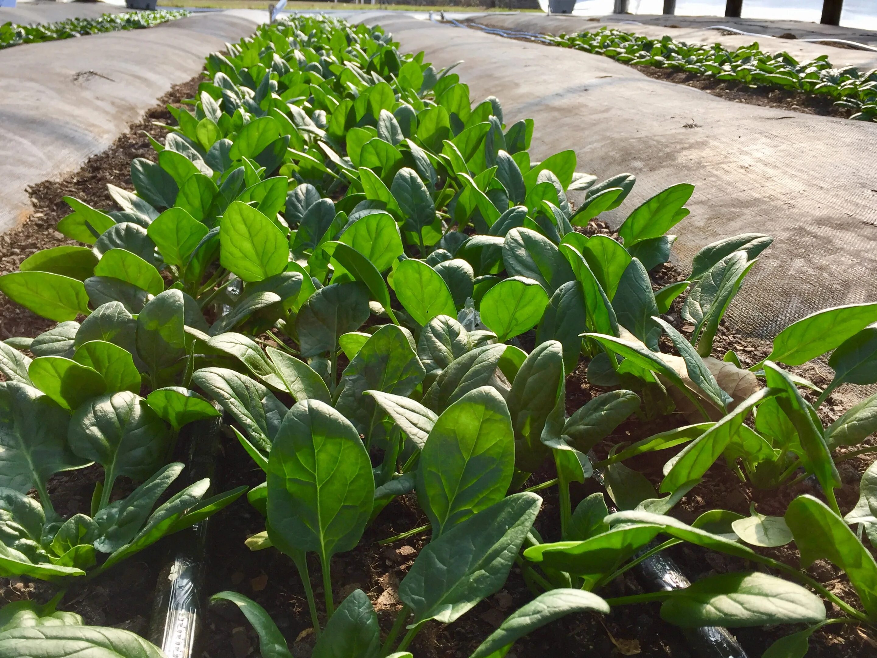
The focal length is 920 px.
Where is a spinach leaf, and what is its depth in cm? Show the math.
Location: (741, 603)
Endpoints: (662, 604), (820, 601)
Size in the image = √((820 − 662)² + (604 − 601)²) = 158 px
Actual size ≈ 8.1 cm
Depth = focal length × actual size ÷ size in the image = 920 × 8.1 ÷ 158 = 47.2 cm
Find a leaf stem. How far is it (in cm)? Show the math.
Location: (308, 590)
Endpoints: (300, 555), (318, 636)
Size in the image = √((318 − 300)² + (636 − 555)²) = 83 px
Actual size ≈ 4.8 cm
Depth = focal length × actual size ÷ size in the image = 920 × 4.8 ÷ 83 = 53.2 cm
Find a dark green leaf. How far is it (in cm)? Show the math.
Location: (466, 460)
Endpoints: (433, 539), (493, 388)
Size in the image = √((493 − 433)² + (539 − 388)²) = 162 px
Actual size ≈ 9.0 cm
Depth = focal length × actual size ÷ size in the image = 920 × 9.0 ÷ 162 = 51.1 cm
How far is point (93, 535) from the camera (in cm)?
54.3
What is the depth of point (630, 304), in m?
0.71
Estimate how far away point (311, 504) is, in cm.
51.1
